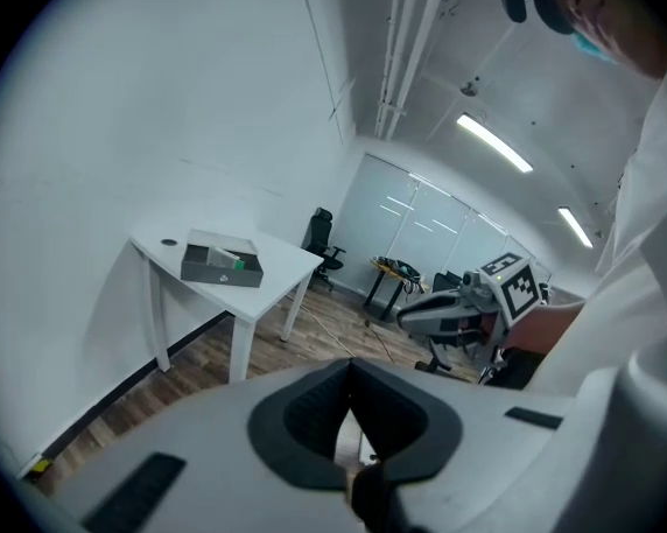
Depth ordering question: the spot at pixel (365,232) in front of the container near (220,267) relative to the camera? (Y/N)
N
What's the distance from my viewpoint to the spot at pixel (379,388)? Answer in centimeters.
Roughly 7.6 centimeters from the viewpoint.
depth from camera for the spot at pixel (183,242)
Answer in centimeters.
57.0 centimeters or so.
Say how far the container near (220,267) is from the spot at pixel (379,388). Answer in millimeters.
approx 472 millimeters
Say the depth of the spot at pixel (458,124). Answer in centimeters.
The depth is 182.4 centimeters.
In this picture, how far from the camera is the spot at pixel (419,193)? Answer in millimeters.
The camera is 2338 millimeters from the spot at pixel (419,193).
